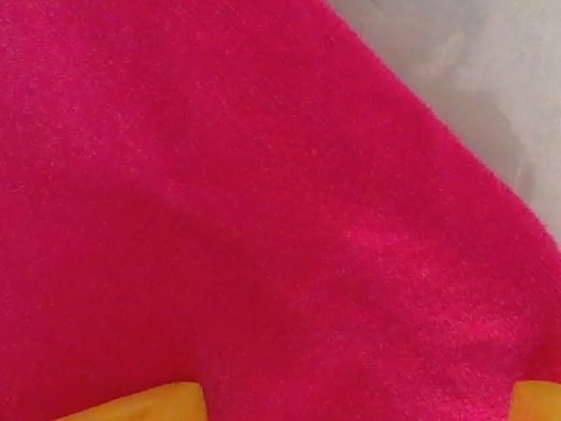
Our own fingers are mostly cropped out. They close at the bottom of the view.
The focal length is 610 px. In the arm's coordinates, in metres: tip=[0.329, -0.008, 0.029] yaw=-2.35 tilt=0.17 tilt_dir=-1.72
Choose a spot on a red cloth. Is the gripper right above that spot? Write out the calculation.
Red cloth: pixel (145, 172)
Going straight down, the gripper lands at: (351, 384)
Error right in the picture: about -0.028 m
Error up in the picture: about 0.037 m
Picture right, in the arm's axes = (cos(yaw), sin(yaw)) = (cos(-2.35), sin(-2.35)) = (-0.703, -0.711)
Picture up, in the arm's axes = (-sin(yaw), cos(yaw)) = (0.711, -0.703)
Move = error right * picture right + error up * picture up = -0.028 * (-0.703, -0.711) + 0.037 * (0.711, -0.703) = (0.046, -0.006) m
Goal = tip + move = (0.329, -0.008) + (0.046, -0.006) = (0.375, -0.014) m
Distance to move = sqrt(0.046^2 + (-0.006)^2) = 0.046 m
Lined up (within 0.02 m)? 0.046 >= 0.02, so no
